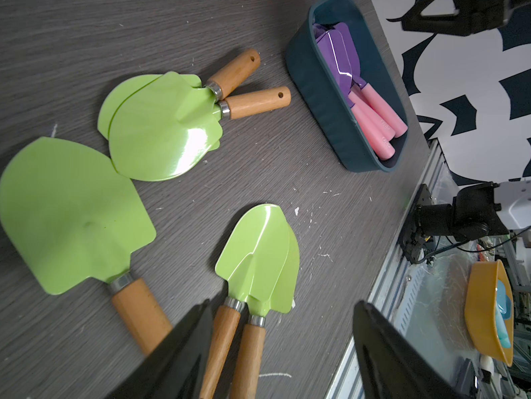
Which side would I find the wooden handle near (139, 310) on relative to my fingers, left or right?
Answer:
left
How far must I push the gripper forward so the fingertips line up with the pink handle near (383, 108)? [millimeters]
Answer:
around 321 millimeters
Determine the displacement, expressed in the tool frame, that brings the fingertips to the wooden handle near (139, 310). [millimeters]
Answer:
left: 99 millimeters; down: 56 millimeters; forward: 45 millimeters
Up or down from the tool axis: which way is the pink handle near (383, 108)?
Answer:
up
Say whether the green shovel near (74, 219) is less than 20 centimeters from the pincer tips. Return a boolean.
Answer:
true
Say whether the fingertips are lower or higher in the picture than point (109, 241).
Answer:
lower
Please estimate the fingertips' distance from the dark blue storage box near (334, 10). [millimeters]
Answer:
around 386 millimeters
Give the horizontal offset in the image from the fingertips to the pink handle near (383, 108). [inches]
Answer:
right: 6.8 inches
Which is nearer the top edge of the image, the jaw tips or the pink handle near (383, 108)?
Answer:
the pink handle near (383, 108)
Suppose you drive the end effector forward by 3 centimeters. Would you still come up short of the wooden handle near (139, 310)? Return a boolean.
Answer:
true
